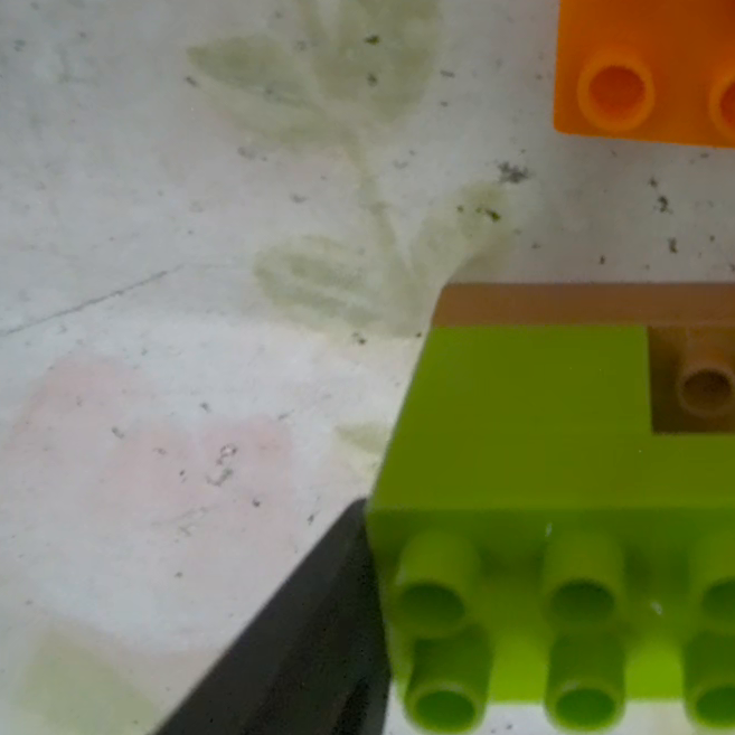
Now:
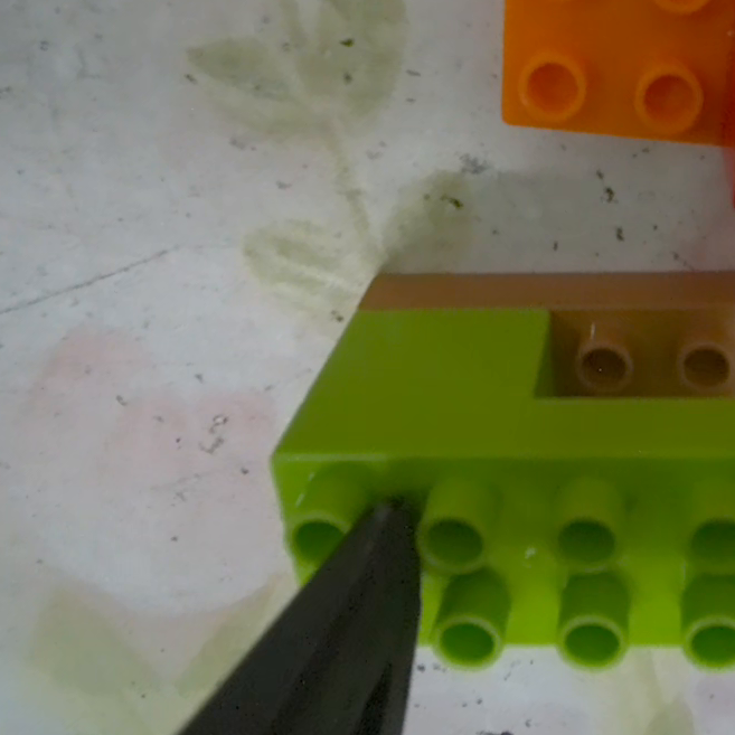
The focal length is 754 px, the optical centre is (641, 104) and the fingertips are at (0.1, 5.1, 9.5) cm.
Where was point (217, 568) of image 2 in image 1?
[226, 604]
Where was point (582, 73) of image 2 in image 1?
[651, 76]
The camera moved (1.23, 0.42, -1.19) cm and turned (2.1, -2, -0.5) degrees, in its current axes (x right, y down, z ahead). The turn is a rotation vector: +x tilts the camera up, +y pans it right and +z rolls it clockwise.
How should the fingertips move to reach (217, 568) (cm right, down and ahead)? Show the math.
Same point in image 1: (226, 604)
Lens distortion: small
With the camera's turn undone = (226, 604) rotated by (-2.1, 2, 0.5) degrees = (245, 631)
Parallax in y = 631 - 568 = 63 px
Pixels from centre = 631 - 104 = 527 px
Depth = (focal length * move down - pixels from centre * move ahead) / parallax = (754 * 0.42 - 527 * (-1.19)) / 63 = (316.68 - (-627.13)) / 63 = 943.81 / 63 = 15.0 cm
Right of the camera ~ -8.5 cm
Down from the camera ~ 8.7 cm
Offset = (right, down, depth) - fingertips = (-8.5, 8.7, 15.0) - (0.1, 5.1, 9.5) = (-8.6, 3.6, 5.5) cm
Between the fingers? no
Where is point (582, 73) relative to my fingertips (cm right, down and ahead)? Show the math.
Same point in image 1: (651, 76)
Lens distortion: small
With the camera's turn undone = (651, 76) rotated by (-2.1, 2, 0.5) degrees = (677, 104)
Parallax in x = 677 - 582 = 95 px
Pixels from centre = 677 - 641 = 36 px
Depth = (focal length * move right - pixels from centre * move ahead) / parallax = (754 * 1.23 - 36 * (-1.19)) / 95 = (927.42 - (-42.84)) / 95 = 970.26 / 95 = 10.2 cm
Right of the camera = (x - centre x) * depth / focal length = (582 - 641) * 10.2 / 754 = -0.8 cm
Down from the camera = (y - centre y) * depth / focal length = (73 - 104) * 10.2 / 754 = -0.4 cm
Offset = (right, down, depth) - fingertips = (-0.8, -0.4, 10.2) - (0.1, 5.1, 9.5) = (-0.9, -5.5, 0.7) cm
Between the fingers? no
